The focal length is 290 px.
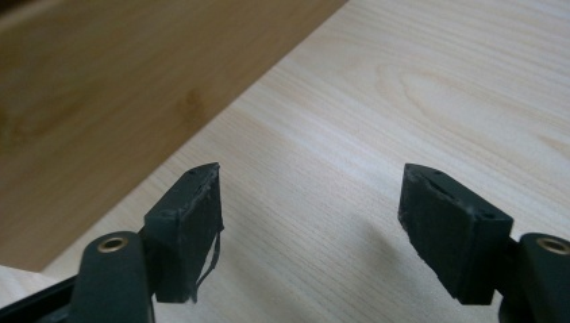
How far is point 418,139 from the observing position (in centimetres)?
13.6

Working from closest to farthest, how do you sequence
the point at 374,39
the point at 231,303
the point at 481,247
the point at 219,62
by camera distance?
1. the point at 481,247
2. the point at 231,303
3. the point at 219,62
4. the point at 374,39

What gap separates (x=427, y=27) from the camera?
0.178 meters

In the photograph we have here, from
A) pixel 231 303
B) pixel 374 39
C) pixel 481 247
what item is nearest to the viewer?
pixel 481 247

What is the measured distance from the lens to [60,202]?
10.0 cm

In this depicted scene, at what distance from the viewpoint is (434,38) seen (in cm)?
17.3

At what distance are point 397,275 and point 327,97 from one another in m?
0.088

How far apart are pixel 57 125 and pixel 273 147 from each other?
79 millimetres

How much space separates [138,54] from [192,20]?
0.023 metres

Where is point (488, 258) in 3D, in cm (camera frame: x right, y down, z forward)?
(4.5, 2.2, 6.5)

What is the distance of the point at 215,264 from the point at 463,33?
0.188 m

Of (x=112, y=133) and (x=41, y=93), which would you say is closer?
(x=41, y=93)

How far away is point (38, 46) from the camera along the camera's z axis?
0.072 metres

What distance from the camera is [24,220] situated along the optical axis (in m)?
0.093

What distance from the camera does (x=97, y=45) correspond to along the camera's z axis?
0.272 feet

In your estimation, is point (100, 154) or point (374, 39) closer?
point (100, 154)

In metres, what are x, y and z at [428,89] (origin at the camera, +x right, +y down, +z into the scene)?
(0.075, -0.037, 0.152)

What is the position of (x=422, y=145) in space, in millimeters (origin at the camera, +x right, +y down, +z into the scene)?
(63, -7, 135)

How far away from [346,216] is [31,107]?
10.7cm

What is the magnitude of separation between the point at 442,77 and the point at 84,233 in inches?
7.25

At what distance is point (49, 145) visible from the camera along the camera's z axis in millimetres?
87

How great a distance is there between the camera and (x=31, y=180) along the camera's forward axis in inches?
3.47

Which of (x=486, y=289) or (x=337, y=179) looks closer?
(x=486, y=289)
